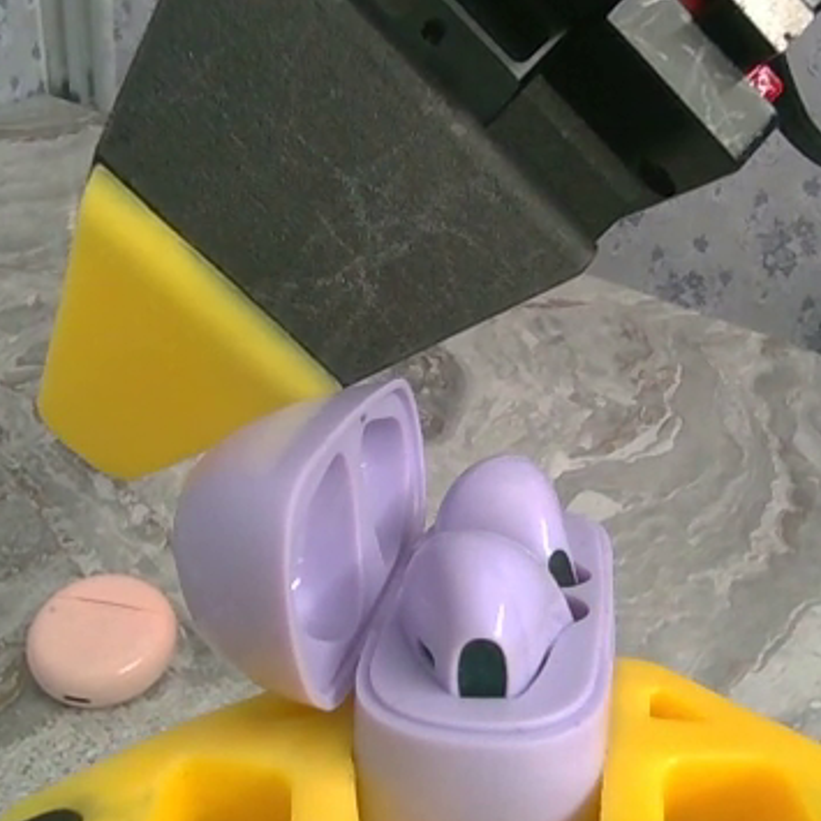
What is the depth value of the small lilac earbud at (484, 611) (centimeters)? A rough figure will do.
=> Close to 7 centimeters.
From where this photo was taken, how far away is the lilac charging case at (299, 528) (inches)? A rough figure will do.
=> Somewhere near 3 inches.
